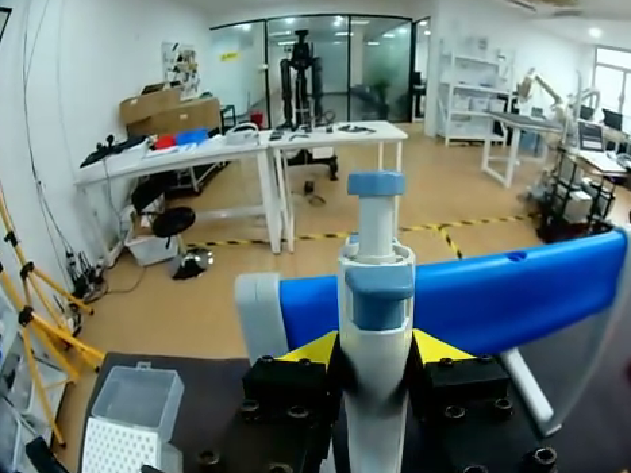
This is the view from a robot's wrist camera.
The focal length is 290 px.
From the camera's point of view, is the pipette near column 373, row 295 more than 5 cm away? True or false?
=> True.
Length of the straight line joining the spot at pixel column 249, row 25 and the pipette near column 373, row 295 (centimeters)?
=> 597.9 cm.
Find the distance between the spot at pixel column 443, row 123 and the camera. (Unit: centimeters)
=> 383.1 cm.
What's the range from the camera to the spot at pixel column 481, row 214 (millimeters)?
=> 2129 mm.
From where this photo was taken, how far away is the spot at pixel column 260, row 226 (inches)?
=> 89.4 in.
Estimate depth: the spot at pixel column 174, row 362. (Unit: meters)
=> 0.385 m.
